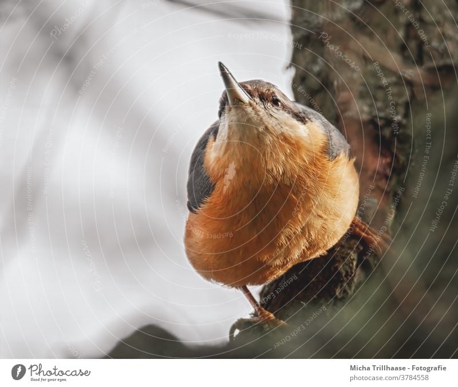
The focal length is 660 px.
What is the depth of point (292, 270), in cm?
27.6
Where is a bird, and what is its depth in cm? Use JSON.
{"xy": [268, 190], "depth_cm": 25.3}
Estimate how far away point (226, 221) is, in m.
0.259
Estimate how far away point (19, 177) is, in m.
0.262
